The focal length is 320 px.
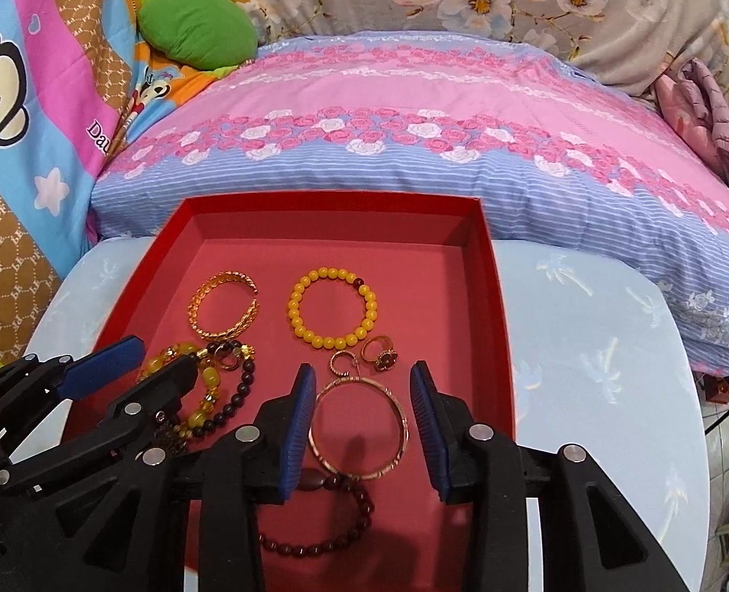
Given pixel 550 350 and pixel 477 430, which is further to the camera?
pixel 550 350

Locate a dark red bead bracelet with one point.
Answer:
(329, 520)

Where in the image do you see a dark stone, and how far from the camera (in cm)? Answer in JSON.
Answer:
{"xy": [381, 355], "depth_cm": 18.5}

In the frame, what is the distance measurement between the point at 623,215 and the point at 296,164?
0.329 metres

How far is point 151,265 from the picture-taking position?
20.3 cm

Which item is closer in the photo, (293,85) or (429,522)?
(429,522)

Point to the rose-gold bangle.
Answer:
[358, 430]

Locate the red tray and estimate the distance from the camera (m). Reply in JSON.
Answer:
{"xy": [494, 340], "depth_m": 0.156}

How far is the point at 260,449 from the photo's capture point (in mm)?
74

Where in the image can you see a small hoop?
[342,363]

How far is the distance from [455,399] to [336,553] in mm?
111

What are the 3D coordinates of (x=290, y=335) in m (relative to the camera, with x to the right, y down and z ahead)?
(-0.049, 0.026, 0.206)

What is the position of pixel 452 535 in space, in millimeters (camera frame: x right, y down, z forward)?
(46, 123, 126)

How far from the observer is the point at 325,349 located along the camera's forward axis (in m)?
0.199

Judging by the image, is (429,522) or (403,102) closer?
(429,522)

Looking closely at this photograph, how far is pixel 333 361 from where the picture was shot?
19.1cm

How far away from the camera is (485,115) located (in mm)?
344

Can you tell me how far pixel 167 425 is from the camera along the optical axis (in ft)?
0.506

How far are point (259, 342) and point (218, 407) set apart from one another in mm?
52

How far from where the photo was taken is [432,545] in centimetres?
12.4

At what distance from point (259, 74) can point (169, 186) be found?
413mm

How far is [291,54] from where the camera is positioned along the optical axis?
0.622m
